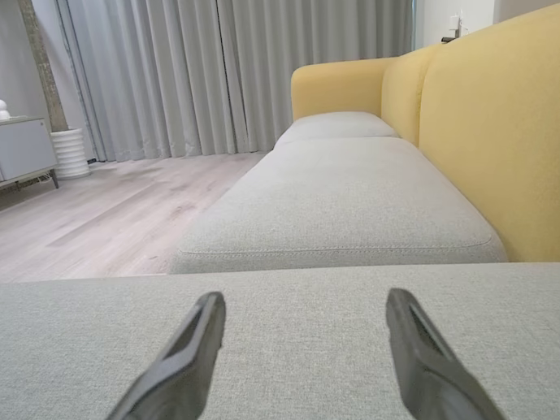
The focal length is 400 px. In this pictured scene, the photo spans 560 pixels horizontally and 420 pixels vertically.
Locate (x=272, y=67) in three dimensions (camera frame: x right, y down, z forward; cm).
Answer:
(-5.6, -119.6, 363.5)

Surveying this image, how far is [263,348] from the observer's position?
0.297m

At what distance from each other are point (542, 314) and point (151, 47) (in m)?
3.931

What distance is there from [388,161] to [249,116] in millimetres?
2828

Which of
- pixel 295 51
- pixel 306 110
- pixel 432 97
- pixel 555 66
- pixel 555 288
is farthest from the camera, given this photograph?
pixel 295 51

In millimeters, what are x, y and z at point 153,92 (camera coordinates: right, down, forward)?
(-1125, -1034, 3818)

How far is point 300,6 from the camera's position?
11.412ft

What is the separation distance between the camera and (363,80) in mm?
2718

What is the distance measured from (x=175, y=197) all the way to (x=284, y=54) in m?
1.805

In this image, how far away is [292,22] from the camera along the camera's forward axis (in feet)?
11.545

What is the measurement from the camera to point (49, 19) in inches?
143.19

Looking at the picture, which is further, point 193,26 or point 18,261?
point 193,26

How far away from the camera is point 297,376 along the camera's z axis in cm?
26.4

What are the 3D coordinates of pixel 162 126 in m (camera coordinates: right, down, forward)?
(-1.078, -0.754, 3.893)

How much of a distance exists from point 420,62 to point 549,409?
1604 mm

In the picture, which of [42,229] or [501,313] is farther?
[42,229]

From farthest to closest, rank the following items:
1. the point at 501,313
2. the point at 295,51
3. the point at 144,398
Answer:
the point at 295,51
the point at 501,313
the point at 144,398

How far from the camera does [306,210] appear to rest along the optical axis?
0.718 metres

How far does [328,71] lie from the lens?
2.813 metres

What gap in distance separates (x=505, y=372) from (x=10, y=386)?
0.355 metres

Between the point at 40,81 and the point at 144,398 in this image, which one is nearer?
the point at 144,398

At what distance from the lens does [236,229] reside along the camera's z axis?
0.688m

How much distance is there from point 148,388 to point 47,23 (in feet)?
14.158
